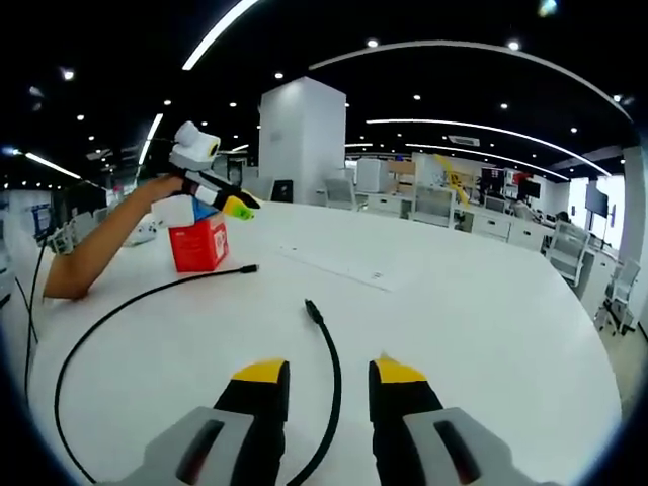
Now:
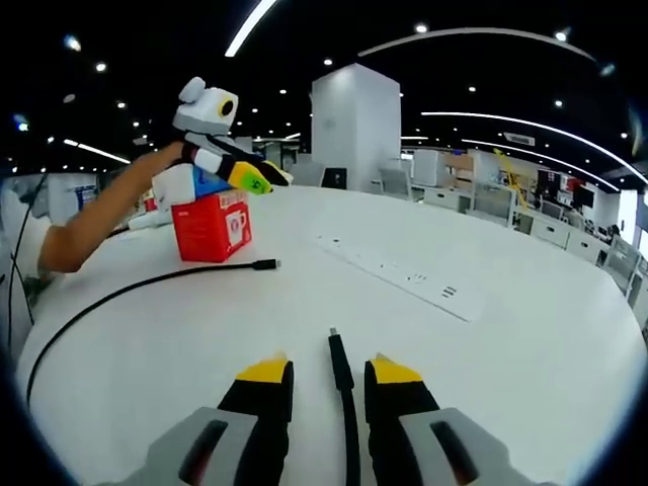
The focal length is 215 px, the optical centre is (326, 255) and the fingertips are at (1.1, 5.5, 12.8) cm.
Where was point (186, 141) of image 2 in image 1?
[186, 178]
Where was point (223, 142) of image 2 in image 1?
[210, 176]
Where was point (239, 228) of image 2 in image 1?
[221, 243]
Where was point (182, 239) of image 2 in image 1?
[178, 254]
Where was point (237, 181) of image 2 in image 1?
[230, 212]
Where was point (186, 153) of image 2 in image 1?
[186, 187]
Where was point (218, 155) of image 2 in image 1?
[213, 191]
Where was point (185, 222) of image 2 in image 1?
[181, 240]
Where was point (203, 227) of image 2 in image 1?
[196, 244]
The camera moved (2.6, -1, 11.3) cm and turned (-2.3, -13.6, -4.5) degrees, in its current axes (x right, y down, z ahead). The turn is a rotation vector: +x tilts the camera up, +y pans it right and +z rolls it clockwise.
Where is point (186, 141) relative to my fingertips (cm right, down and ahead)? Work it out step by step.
Match in image 1: (186, 178)
Lens distortion: too large to triangulate
Estimated depth: about 18.3 cm
Right of the camera: about -16.1 cm
Down from the camera: about -13.2 cm
Offset = (right, down, depth) - fingertips = (-16.1, -13.2, 18.3) - (1.1, 5.5, 12.8) = (-17.2, -18.7, 5.5) cm
Between the fingers? no
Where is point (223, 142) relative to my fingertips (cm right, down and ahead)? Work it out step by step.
Match in image 1: (210, 176)
Lens distortion: large, but it has little effect on this depth
Corrected for the turn = (210, 176) rotated by (2.3, 13.6, 4.5) degrees = (274, 167)
Shift in x = 274 - 223 = 51 px
Pixels from centre = 274 - 326 = -52 px
Depth = (focal length * move right - pixels from centre * move ahead) / shift = (215 * 2.6 - (-52) * 11.3) / 51 = (559 - (-587.6)) / 51 = 1146.6 / 51 = 22.5 cm
Right of the camera: about -13.2 cm
Down from the camera: about -14.6 cm
Offset = (right, down, depth) - fingertips = (-13.2, -14.6, 22.5) - (1.1, 5.5, 12.8) = (-14.3, -20.1, 9.7) cm
Between the fingers? no
